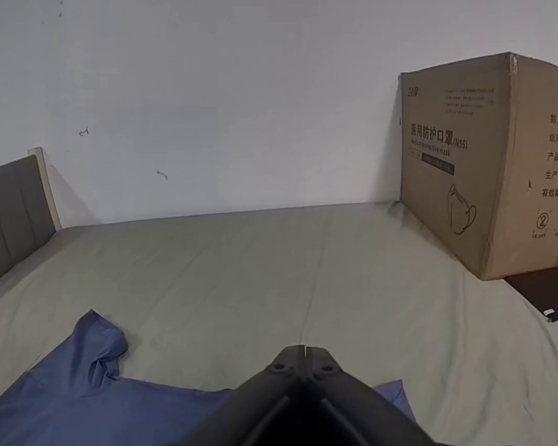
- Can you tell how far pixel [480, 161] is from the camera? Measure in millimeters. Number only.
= 554
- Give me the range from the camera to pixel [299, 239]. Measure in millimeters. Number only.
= 842
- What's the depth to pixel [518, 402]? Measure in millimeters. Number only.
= 274
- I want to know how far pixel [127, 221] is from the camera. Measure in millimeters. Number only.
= 1143
